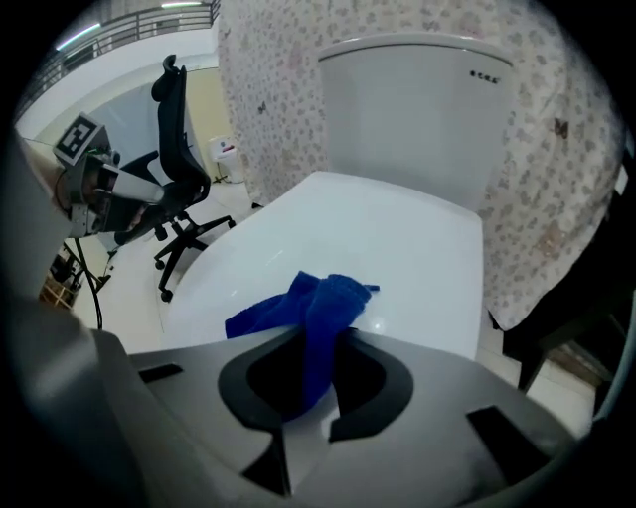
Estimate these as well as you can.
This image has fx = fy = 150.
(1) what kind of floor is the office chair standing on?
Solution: it's standing on a light-coloured, shiny floor.
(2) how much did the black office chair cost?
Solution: i can't tell the chair's price from a photo.
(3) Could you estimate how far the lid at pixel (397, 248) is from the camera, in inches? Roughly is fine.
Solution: Its depth is about 7 in.
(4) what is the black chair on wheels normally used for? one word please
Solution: sitting
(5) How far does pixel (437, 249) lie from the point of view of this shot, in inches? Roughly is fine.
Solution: Its depth is about 6 in.
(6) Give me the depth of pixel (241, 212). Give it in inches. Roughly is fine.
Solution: Estimated at 47 in.
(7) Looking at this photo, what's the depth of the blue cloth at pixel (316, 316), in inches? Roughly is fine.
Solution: The camera is 3 in from the blue cloth at pixel (316, 316).
